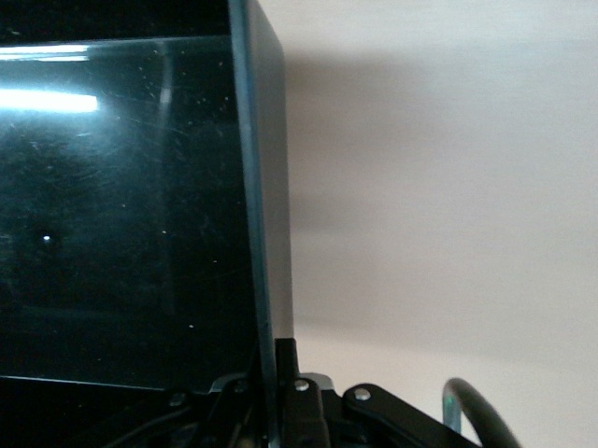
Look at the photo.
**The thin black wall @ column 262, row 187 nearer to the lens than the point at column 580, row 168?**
yes

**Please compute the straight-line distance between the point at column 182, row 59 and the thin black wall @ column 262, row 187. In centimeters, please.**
Straight line: 13.1 cm.

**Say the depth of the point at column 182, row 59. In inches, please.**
It's roughly 7.6 in from the lens.

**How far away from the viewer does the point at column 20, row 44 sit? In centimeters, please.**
The point at column 20, row 44 sits about 20.3 cm away.

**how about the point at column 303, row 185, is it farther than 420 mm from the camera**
no

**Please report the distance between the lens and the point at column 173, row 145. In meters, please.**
Approximately 0.213 m.

